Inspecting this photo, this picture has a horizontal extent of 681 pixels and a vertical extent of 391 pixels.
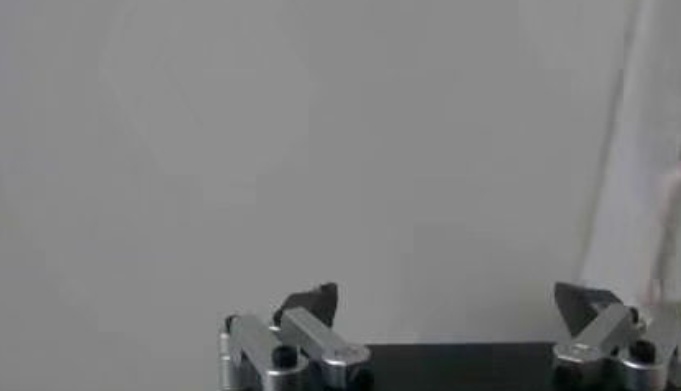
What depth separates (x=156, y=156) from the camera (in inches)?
29.11

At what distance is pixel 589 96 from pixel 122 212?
0.62 m

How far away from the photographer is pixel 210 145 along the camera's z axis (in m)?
0.72

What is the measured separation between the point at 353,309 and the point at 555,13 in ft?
1.47

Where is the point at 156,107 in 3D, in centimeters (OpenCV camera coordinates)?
(-23.1, -11.3, 72.3)

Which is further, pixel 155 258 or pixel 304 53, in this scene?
pixel 155 258

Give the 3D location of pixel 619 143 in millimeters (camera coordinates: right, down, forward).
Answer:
(306, -56, 553)

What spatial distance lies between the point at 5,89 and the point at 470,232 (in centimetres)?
63.3

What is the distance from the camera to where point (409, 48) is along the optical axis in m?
0.63

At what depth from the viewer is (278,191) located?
71.2 cm

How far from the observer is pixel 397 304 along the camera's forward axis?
2.341 ft

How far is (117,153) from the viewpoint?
2.462 feet

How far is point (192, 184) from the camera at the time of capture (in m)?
0.74

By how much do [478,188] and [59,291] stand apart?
1.958 feet

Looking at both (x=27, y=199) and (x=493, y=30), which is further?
(x=27, y=199)

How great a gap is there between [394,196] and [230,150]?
0.715ft

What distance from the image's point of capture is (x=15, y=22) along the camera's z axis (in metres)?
0.74

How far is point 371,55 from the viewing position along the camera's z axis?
64.1cm

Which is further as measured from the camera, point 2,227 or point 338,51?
point 2,227

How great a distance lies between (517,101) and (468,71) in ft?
0.22

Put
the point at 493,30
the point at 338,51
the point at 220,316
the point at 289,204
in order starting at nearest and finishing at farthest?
the point at 493,30, the point at 338,51, the point at 289,204, the point at 220,316

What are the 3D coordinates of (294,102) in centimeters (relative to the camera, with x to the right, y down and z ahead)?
(-5.5, -11.5, 67.8)

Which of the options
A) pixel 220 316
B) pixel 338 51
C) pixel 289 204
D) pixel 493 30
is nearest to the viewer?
pixel 493 30
